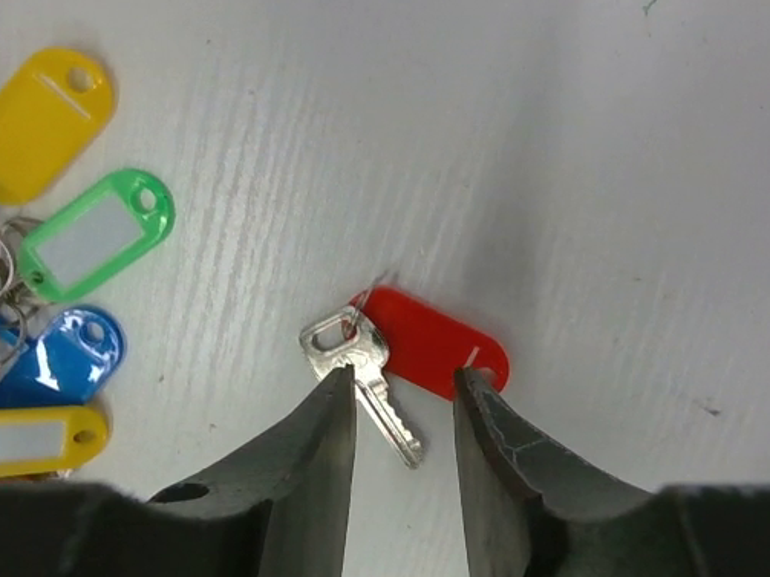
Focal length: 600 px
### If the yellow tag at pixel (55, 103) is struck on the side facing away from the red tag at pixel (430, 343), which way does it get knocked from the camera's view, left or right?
right

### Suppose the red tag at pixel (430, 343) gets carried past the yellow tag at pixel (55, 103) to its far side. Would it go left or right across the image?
left

